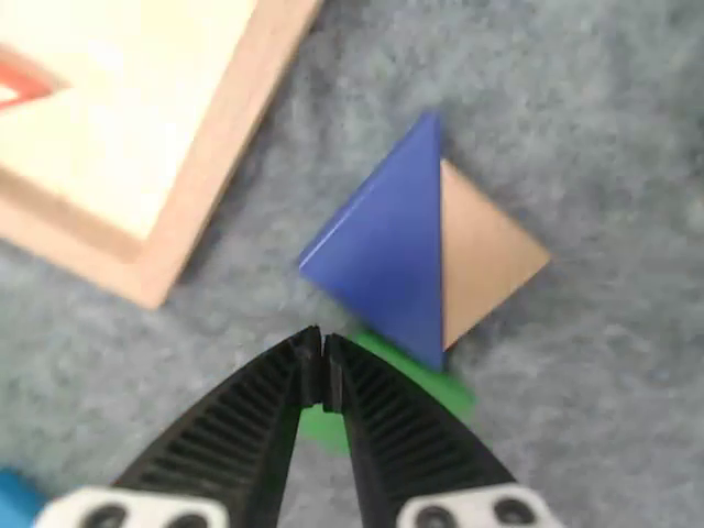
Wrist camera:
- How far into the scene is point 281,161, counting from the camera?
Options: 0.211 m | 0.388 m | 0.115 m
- 0.115 m
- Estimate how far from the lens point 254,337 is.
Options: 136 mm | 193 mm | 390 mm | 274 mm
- 136 mm
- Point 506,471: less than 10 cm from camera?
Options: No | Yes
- Yes
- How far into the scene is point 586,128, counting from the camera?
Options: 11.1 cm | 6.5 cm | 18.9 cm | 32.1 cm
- 11.1 cm
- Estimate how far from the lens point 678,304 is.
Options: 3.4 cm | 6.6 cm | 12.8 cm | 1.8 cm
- 12.8 cm
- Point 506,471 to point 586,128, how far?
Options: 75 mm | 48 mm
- 75 mm
